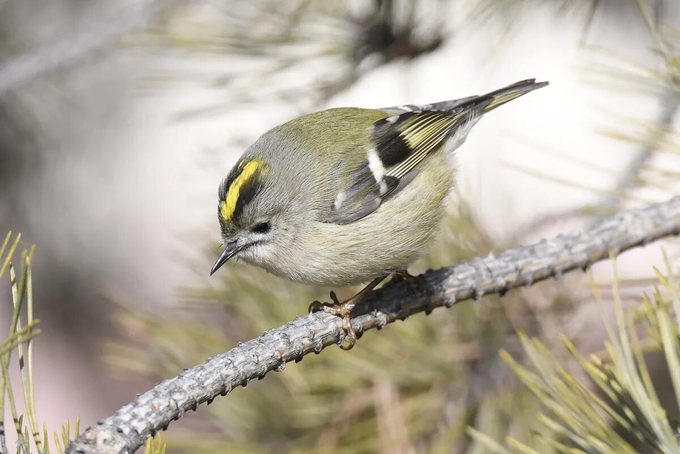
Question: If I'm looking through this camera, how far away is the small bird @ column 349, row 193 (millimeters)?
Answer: About 237 mm.

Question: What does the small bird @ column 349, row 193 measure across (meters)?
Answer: About 0.041 m.

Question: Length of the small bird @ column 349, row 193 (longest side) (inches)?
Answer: About 3.4 in.

